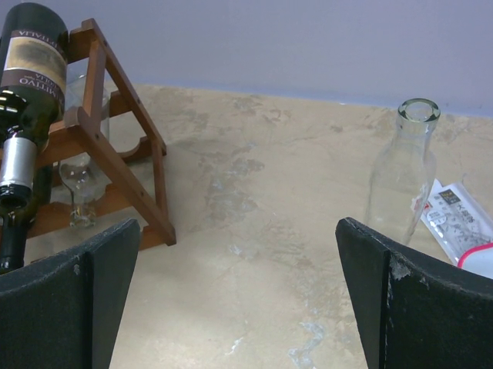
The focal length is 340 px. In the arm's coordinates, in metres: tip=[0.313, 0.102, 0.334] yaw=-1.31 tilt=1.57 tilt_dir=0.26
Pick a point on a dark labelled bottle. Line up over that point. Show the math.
Dark labelled bottle: pixel (18, 218)
Going straight down, the gripper lands at: (301, 367)
Error right in the picture ≈ -0.328 m
Error up in the picture ≈ 0.155 m
Picture right, in the arm's axes = (cos(yaw), sin(yaw)) = (cos(-1.31), sin(-1.31)) = (0.258, -0.966)
Picture up, in the arm's axes = (-sin(yaw), cos(yaw)) = (0.966, 0.258)
Move = error right * picture right + error up * picture up = -0.328 * (0.258, -0.966) + 0.155 * (0.966, 0.258) = (0.065, 0.357) m
New position = tip + move = (0.313, 0.102) + (0.065, 0.357) = (0.378, 0.459) m
Length of the move = sqrt(0.065^2 + 0.357^2) = 0.363 m
Lined up already (within 0.02 m)? 0.363 >= 0.02, so no
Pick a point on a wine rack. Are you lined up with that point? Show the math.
Wine rack: pixel (77, 137)
Going straight down, the gripper lands at: (301, 367)
Error right in the picture ≈ -0.186 m
Error up in the picture ≈ 0.173 m
Picture right, in the arm's axes = (cos(yaw), sin(yaw)) = (cos(-1.31), sin(-1.31)) = (0.258, -0.966)
Picture up, in the arm's axes = (-sin(yaw), cos(yaw)) = (0.966, 0.258)
Move = error right * picture right + error up * picture up = -0.186 * (0.258, -0.966) + 0.173 * (0.966, 0.258) = (0.119, 0.224) m
New position = tip + move = (0.313, 0.102) + (0.119, 0.224) = (0.432, 0.326) m
Length of the move = sqrt(0.119^2 + 0.224^2) = 0.254 m
Lined up (within 0.02 m)? 0.254 >= 0.02, so no
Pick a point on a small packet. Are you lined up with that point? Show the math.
Small packet: pixel (462, 228)
Going straight down, the gripper lands at: (301, 367)
Error right in the picture ≈ 0.235 m
Error up in the picture ≈ 0.155 m
Picture right, in the arm's axes = (cos(yaw), sin(yaw)) = (cos(-1.31), sin(-1.31)) = (0.258, -0.966)
Picture up, in the arm's axes = (-sin(yaw), cos(yaw)) = (0.966, 0.258)
Move = error right * picture right + error up * picture up = 0.235 * (0.258, -0.966) + 0.155 * (0.966, 0.258) = (0.210, -0.187) m
New position = tip + move = (0.313, 0.102) + (0.210, -0.187) = (0.523, -0.085) m
Length of the move = sqrt(0.210^2 + (-0.187)^2) = 0.281 m
Lined up (within 0.02 m)? 0.281 >= 0.02, so no
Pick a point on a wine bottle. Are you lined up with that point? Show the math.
Wine bottle: pixel (25, 105)
Going straight down, the gripper lands at: (301, 367)
Error right in the picture ≈ -0.235 m
Error up in the picture ≈ 0.200 m
Picture right, in the arm's axes = (cos(yaw), sin(yaw)) = (cos(-1.31), sin(-1.31)) = (0.258, -0.966)
Picture up, in the arm's axes = (-sin(yaw), cos(yaw)) = (0.966, 0.258)
Move = error right * picture right + error up * picture up = -0.235 * (0.258, -0.966) + 0.200 * (0.966, 0.258) = (0.133, 0.279) m
New position = tip + move = (0.313, 0.102) + (0.133, 0.279) = (0.446, 0.381) m
Length of the move = sqrt(0.133^2 + 0.279^2) = 0.309 m
Lined up (within 0.02 m)? 0.309 >= 0.02, so no
